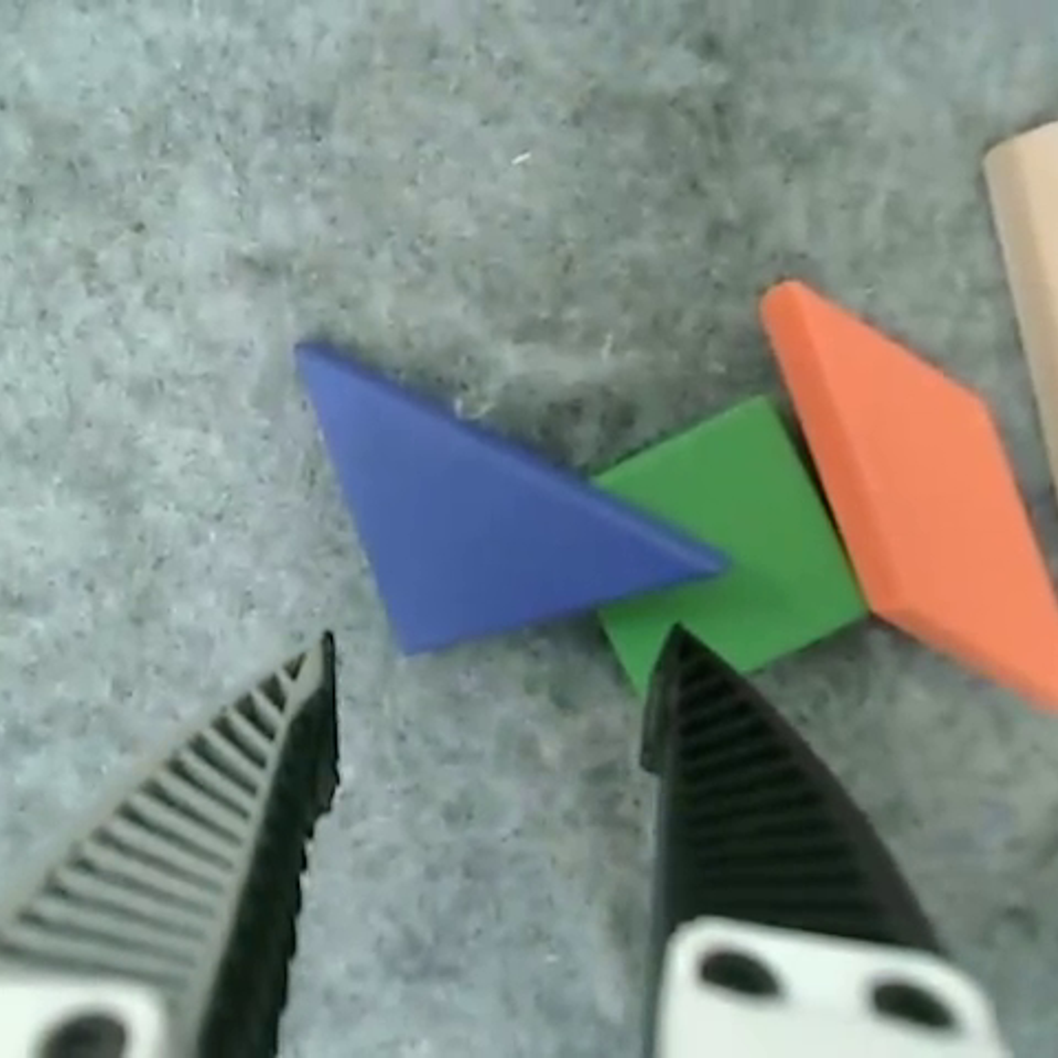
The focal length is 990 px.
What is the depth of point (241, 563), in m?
0.15
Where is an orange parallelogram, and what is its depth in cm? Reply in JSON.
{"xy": [922, 497], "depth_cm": 13.6}
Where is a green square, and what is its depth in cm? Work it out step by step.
Location: (750, 552)
Edges: (659, 442), (761, 666)
Size in pixels = √((761 - 659)² + (666 - 442)²) = 246 px
Actual size ≈ 3.5 cm
Distance = focal length · actual size / size in pixels = 990 · 3.5 / 246 = 14.1 cm
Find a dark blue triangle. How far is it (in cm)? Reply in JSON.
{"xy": [463, 519], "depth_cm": 13.9}
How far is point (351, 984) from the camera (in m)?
0.16
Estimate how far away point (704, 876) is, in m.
0.09
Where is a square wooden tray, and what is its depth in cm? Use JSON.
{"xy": [1054, 285], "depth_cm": 14.1}
